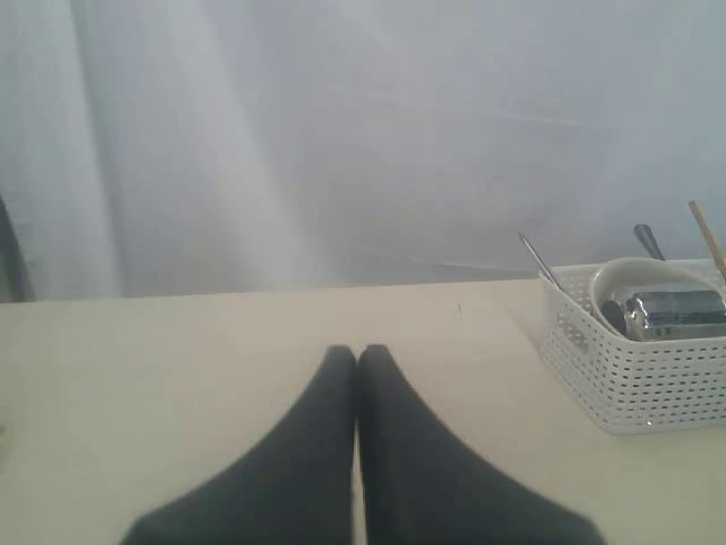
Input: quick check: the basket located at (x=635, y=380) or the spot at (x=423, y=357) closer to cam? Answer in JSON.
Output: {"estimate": "basket located at (x=635, y=380)"}
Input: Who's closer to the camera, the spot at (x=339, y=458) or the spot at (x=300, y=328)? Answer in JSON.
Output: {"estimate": "spot at (x=339, y=458)"}
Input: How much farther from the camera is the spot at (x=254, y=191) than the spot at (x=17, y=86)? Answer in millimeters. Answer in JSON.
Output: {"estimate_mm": 119}
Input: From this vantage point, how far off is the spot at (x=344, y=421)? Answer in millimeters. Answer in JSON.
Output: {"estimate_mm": 85}
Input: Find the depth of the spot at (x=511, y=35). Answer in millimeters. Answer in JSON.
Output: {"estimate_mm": 731}
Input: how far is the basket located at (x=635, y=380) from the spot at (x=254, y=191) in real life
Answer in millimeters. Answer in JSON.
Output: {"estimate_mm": 538}
